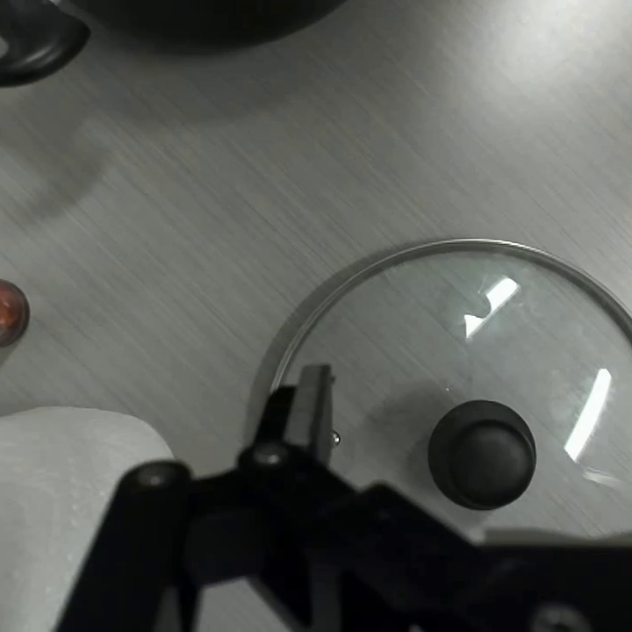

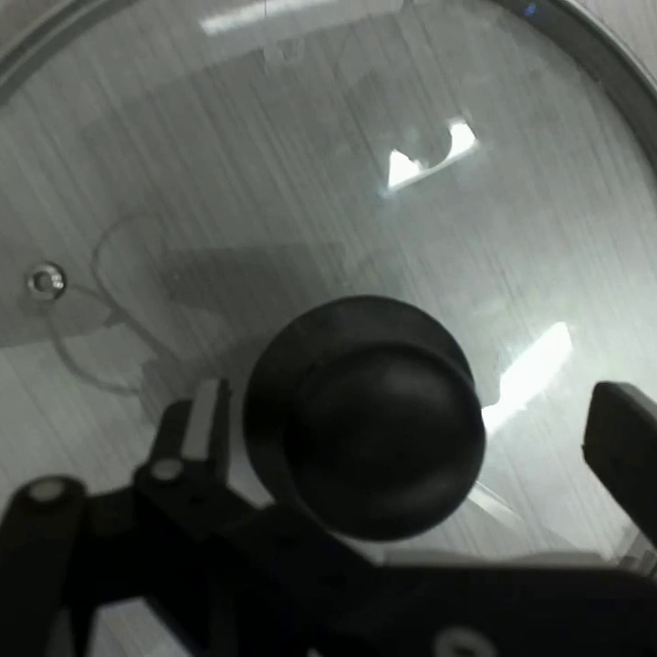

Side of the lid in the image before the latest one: right.
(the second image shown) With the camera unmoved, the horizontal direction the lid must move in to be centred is right.
